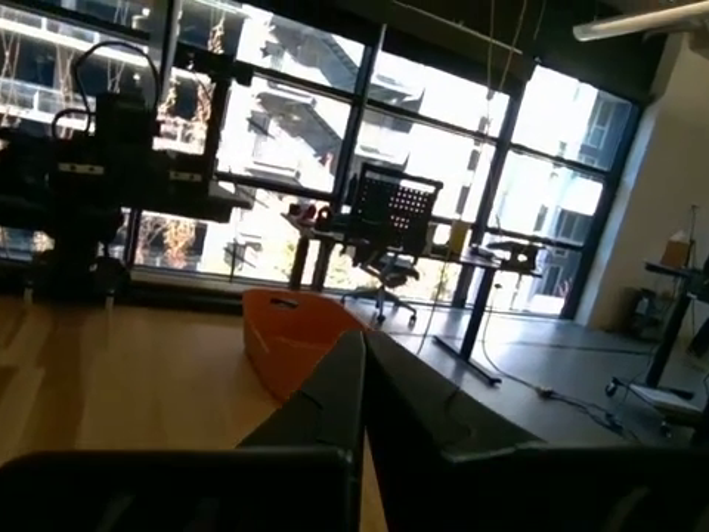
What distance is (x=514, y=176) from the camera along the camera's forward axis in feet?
15.334

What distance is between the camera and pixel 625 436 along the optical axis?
2.911 metres

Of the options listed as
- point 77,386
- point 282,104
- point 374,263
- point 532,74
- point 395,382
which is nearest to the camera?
point 395,382

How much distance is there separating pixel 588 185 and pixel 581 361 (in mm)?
1875

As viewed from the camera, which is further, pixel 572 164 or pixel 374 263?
pixel 572 164

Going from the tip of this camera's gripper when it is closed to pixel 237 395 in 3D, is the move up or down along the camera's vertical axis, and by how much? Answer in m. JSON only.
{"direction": "down", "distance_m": 0.129}

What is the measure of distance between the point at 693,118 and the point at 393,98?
317.6 cm

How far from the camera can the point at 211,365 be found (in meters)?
0.590

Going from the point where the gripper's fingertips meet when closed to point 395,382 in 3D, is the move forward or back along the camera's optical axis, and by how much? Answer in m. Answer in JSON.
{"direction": "back", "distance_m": 0.030}

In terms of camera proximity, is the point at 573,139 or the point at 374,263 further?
the point at 573,139

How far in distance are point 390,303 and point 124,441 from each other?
384.9 cm

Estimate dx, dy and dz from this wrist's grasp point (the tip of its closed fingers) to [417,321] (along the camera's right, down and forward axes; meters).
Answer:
(0.513, 0.444, 3.942)

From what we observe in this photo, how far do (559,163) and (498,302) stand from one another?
147.9 cm

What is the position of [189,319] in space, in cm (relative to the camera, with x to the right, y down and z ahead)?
(-25.3, 8.3, 71.8)

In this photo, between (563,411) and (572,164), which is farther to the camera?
(572,164)

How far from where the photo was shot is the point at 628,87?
4769 millimetres

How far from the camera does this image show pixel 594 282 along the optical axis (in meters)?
5.222

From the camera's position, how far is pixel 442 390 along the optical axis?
0.076m

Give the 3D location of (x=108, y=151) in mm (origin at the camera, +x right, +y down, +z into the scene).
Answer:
(-294, -137, 552)

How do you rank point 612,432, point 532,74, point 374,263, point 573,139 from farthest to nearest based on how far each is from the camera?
point 573,139 > point 532,74 > point 374,263 > point 612,432

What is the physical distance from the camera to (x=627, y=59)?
4685 mm

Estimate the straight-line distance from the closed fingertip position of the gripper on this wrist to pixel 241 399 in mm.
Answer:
458

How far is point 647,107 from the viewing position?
491.1 cm

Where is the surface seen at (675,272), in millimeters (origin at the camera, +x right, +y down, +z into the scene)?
(2083, 44, 3243)

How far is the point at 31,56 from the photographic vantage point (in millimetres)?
2881

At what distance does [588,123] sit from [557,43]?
2.837ft

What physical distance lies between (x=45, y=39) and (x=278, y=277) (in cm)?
220.0
